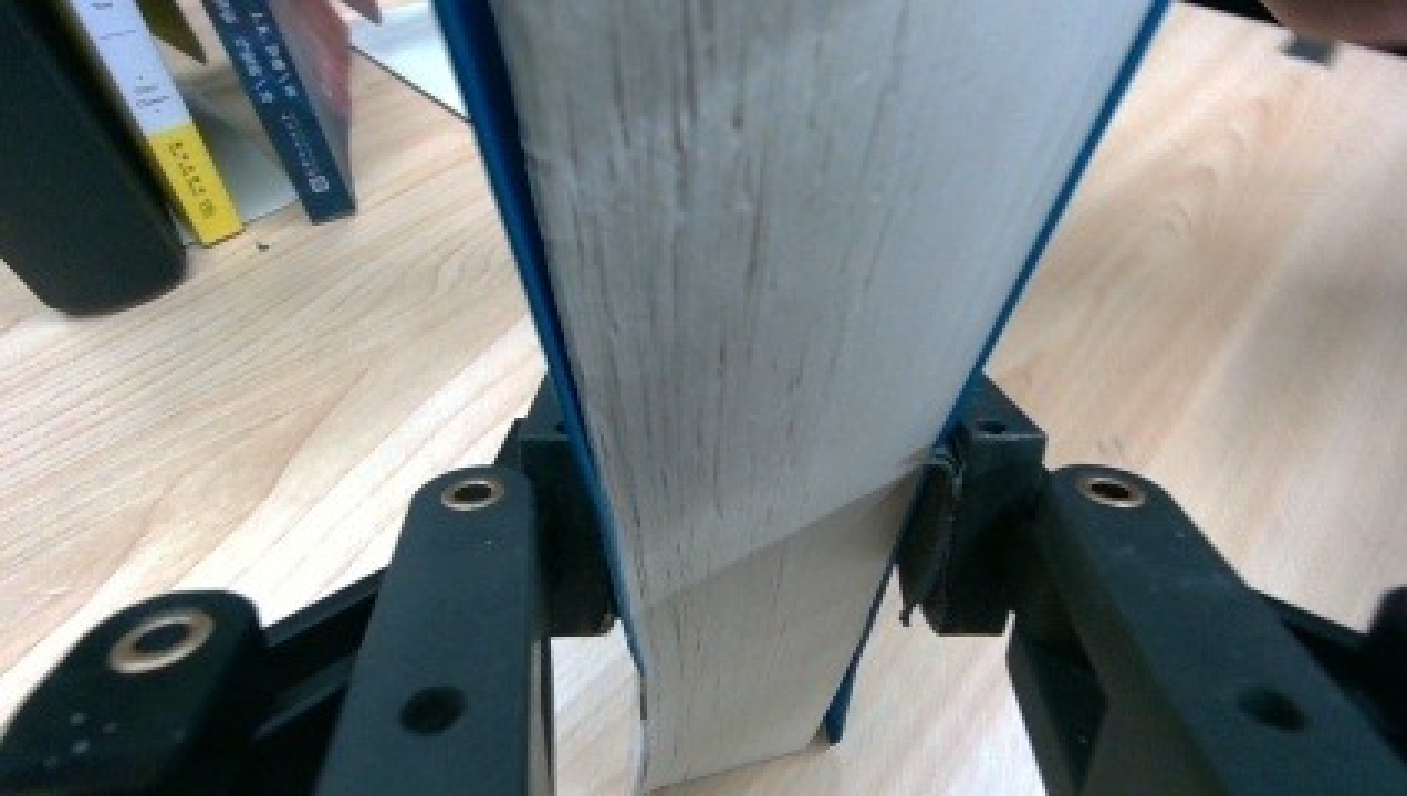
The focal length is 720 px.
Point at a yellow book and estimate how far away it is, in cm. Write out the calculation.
Pixel: (137, 71)
Edge pixels: (134, 125), (181, 101)
Size in the image = sqrt((181 - 134)^2 + (125 - 101)^2) = 53 px
Actual size ≈ 1.4 cm
Depth = focal length * actual size / size in the image = 720 * 1.4 / 53 = 19.0 cm
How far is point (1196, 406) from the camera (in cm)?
19.9
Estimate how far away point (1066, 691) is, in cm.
7.2
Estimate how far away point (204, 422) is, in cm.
19.0
